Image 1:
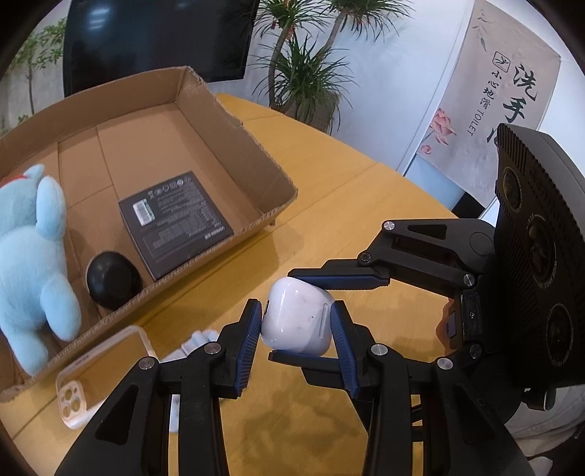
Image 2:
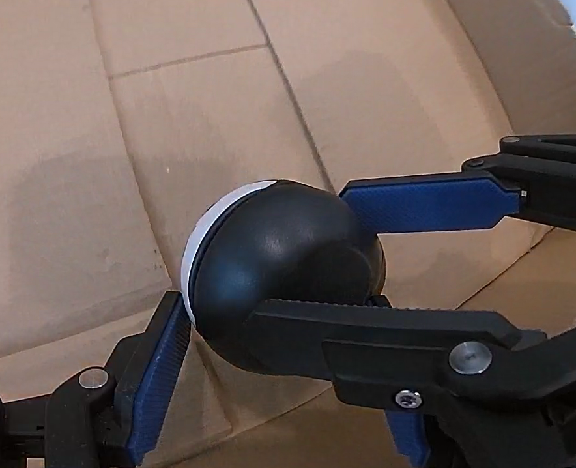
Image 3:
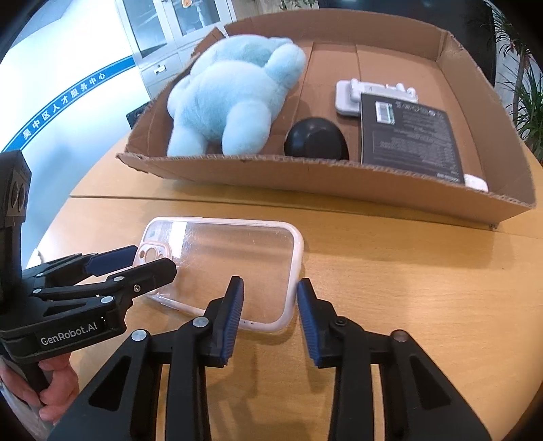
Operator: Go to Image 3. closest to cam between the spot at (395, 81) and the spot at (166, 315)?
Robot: spot at (166, 315)
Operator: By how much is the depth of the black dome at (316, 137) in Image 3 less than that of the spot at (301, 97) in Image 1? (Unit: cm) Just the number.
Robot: 103.7
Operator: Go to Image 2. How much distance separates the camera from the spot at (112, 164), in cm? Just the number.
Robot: 15.6
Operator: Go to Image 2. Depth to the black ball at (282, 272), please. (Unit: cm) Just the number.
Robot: 9.3
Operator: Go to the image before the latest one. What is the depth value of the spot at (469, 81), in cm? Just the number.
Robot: 24.8
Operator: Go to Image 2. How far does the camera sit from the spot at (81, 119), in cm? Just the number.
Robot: 15.0
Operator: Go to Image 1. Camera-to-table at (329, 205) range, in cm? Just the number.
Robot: 39.5
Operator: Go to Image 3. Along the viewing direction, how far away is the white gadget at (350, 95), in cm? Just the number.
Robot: 18.9
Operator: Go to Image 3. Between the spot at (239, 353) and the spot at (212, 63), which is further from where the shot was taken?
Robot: spot at (212, 63)
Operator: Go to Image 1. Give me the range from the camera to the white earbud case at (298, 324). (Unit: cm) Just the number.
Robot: 11.3
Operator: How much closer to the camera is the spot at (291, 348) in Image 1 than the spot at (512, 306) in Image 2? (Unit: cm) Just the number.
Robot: 8.5
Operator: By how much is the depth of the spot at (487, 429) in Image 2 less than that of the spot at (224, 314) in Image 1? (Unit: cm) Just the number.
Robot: 17.5
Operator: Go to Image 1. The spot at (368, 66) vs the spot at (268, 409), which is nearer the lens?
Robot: spot at (268, 409)
